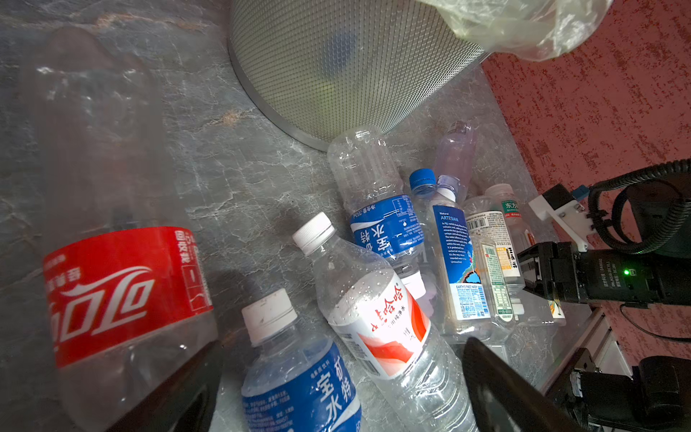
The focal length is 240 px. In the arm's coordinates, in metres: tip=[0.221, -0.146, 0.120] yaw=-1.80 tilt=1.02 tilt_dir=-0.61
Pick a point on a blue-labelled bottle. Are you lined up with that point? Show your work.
Blue-labelled bottle: at (387, 231)
Where the gripper would land if it went straight down: (283, 349)
Offset right in the image ~ 0.083 m
Offset up in the image ~ 0.084 m
Image right, in the arm's axes = (cos(yaw), sin(yaw)) = (cos(-1.80), sin(-1.80)) = (-0.227, -0.974)
Image up, in the arm's axes = (-sin(yaw), cos(yaw)) = (0.974, -0.227)
Move = offset right * image right + offset up * image up = 0.083 * (-0.227, -0.974) + 0.084 * (0.974, -0.227) = (0.063, -0.100) m
Goal = tip + move = (0.221, -0.146) + (0.063, -0.100) = (0.284, -0.246) m
Distance to move = sqrt(0.063**2 + (-0.100)**2) = 0.118 m
Lined up (within 0.02 m)? 0.118 >= 0.02, so no
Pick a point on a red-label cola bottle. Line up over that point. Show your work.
Red-label cola bottle: at (130, 315)
Where the gripper would land if it went straight down: (283, 349)
Offset right in the image ~ -0.074 m
Offset up in the image ~ 0.015 m
Image right, in the arm's axes = (cos(yaw), sin(yaw)) = (cos(-1.80), sin(-1.80)) = (-0.227, -0.974)
Image up, in the arm's axes = (-sin(yaw), cos(yaw)) = (0.974, -0.227)
Move = offset right * image right + offset up * image up = -0.074 * (-0.227, -0.974) + 0.015 * (0.974, -0.227) = (0.031, 0.069) m
Goal = tip + move = (0.221, -0.146) + (0.031, 0.069) = (0.252, -0.077) m
Distance to move = sqrt(0.031**2 + 0.069**2) = 0.076 m
Lined up already (within 0.02 m)? 0.076 >= 0.02, so no
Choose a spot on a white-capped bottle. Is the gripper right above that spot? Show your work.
White-capped bottle: at (368, 306)
Where the gripper would land if it went straight down: (283, 349)
Offset right in the image ~ 0.058 m
Offset up in the image ~ 0.025 m
Image right, in the arm's axes = (cos(yaw), sin(yaw)) = (cos(-1.80), sin(-1.80)) = (-0.227, -0.974)
Image up, in the arm's axes = (-sin(yaw), cos(yaw)) = (0.974, -0.227)
Move = offset right * image right + offset up * image up = 0.058 * (-0.227, -0.974) + 0.025 * (0.974, -0.227) = (0.011, -0.062) m
Goal = tip + move = (0.221, -0.146) + (0.011, -0.062) = (0.232, -0.208) m
Distance to move = sqrt(0.011**2 + (-0.062)**2) = 0.063 m
Lined up (within 0.02 m)? 0.063 >= 0.02, so no
